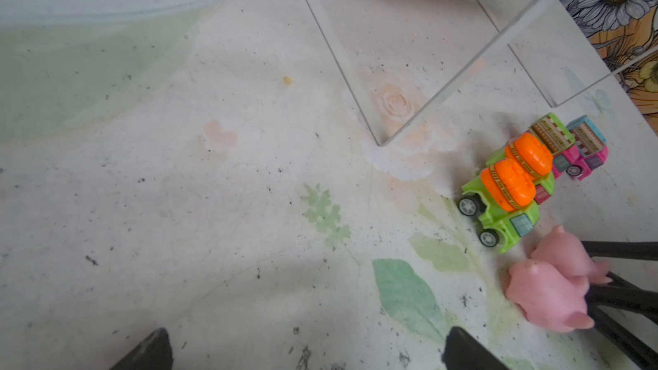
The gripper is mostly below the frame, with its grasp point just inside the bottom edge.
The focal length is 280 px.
What lateral offset do the fingertips have to make up to be aligned with the pink pig located at (548, 295), in cm?
right 14.0 centimeters
Determine the axial distance between the fingertips and the pink pig located at (548, 295). Use cm.
roughly 5.5 centimeters
